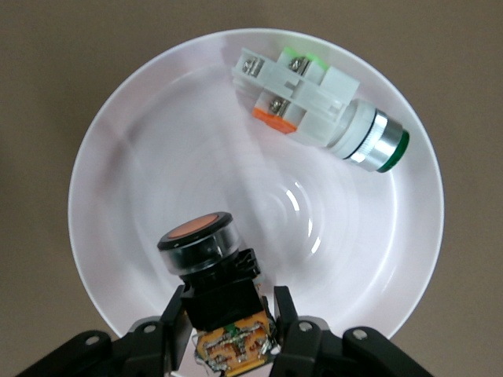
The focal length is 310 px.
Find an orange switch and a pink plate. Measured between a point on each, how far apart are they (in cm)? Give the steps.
Orange switch: pixel (206, 263), depth ≈ 12.4 cm
Pink plate: pixel (141, 157), depth ≈ 15.6 cm
Difference in the image plane ≈ 6.0 cm
Depth difference = 15.6 − 12.4 = 3.2 cm
Distance = √(difference in the image plane² + depth difference²) = √(6.0² + 3.2²) = 6.8 cm
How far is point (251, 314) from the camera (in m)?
0.127
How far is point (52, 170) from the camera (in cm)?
16.0
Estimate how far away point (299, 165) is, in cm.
16.1
